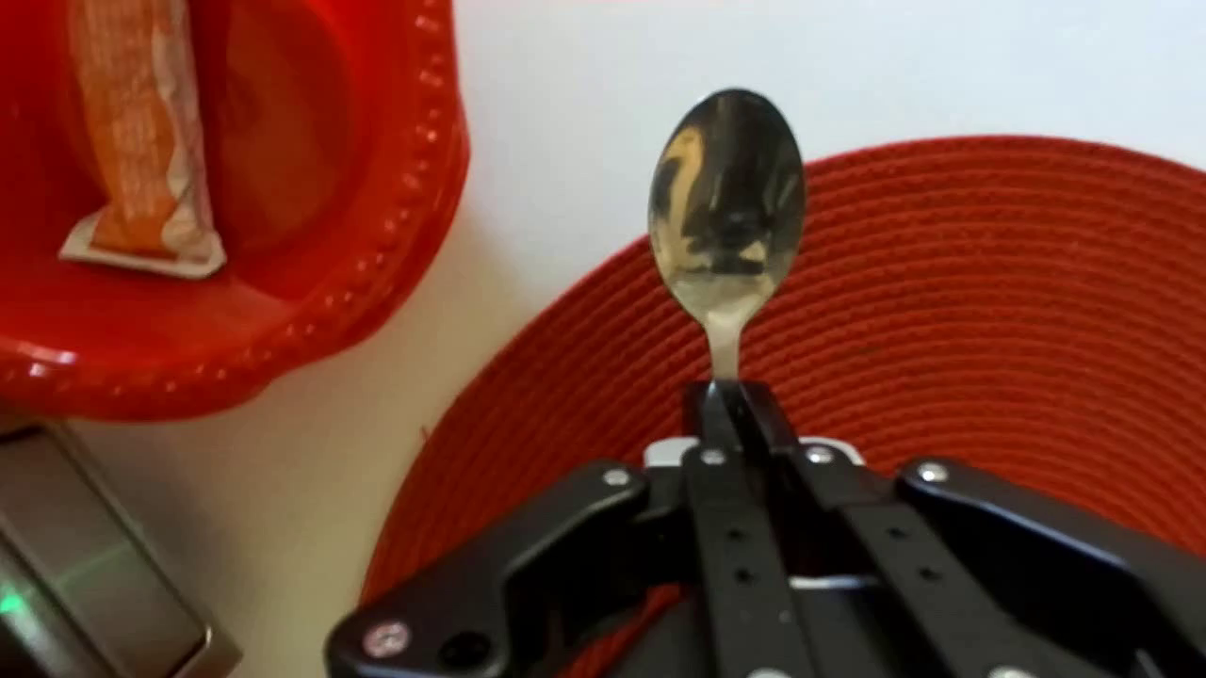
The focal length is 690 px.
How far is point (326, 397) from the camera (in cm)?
19.7
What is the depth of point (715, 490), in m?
0.12
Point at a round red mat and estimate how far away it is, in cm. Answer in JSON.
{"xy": [961, 340], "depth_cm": 19.7}
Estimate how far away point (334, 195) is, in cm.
18.7
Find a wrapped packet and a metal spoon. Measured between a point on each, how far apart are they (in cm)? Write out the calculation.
Wrapped packet: pixel (140, 140), depth ≈ 17.2 cm
Metal spoon: pixel (727, 202), depth ≈ 15.6 cm
Offset across the image ≈ 14.4 cm
Depth offset = 17.2 - 15.6 = 1.6 cm
Straight-line distance = sqrt(offset across the image^2 + depth offset^2) = sqrt(14.4^2 + 1.6^2) = 14.5 cm
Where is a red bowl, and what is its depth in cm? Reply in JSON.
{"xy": [400, 217], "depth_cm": 14.4}
